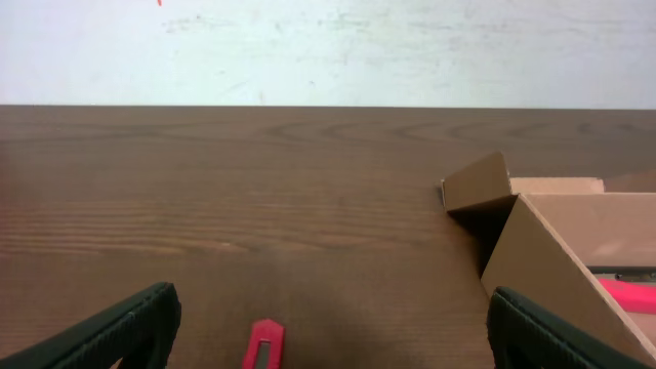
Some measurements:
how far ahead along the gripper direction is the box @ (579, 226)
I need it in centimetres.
about 15.5 centimetres
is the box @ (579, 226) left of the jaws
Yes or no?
no
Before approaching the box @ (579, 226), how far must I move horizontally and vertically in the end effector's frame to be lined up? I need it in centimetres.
right: 20.1 centimetres / down: 7.5 centimetres
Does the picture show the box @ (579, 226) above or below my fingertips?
above
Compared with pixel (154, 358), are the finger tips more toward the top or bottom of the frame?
top
